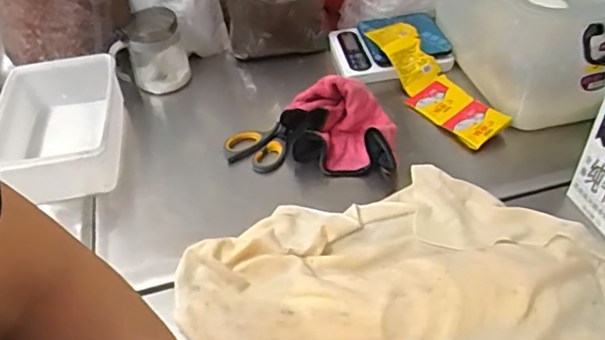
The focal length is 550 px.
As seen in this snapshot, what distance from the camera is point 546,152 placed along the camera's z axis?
705mm

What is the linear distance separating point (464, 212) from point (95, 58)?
0.559 m

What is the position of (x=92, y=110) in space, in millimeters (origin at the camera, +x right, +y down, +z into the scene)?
(-336, -96, 879)

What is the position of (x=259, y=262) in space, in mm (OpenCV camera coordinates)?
(-48, 101, 605)

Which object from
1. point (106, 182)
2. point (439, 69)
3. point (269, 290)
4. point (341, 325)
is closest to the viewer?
point (341, 325)

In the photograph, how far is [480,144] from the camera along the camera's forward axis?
0.711 metres

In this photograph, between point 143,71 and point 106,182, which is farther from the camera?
point 143,71

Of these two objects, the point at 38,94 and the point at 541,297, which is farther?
the point at 38,94

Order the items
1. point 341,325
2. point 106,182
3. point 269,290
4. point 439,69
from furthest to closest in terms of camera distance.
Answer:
point 439,69 > point 106,182 > point 269,290 > point 341,325

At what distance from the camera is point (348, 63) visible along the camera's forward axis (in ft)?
2.874

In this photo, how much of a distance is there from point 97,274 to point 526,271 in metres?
0.414

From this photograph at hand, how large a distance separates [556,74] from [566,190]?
0.139m

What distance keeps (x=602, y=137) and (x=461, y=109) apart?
21.9 cm

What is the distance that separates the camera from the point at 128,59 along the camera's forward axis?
2.827ft

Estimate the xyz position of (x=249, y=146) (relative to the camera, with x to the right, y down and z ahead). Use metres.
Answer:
(-0.073, -0.033, 0.756)

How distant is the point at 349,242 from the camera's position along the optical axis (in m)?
0.626

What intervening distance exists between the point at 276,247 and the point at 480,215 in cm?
23.6

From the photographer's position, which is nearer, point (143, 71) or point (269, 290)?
point (269, 290)

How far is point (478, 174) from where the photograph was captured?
26.78 inches

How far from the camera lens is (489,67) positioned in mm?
777

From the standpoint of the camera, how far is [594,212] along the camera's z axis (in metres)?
0.605

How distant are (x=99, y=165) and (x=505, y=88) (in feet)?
1.793

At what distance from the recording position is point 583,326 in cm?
51.5
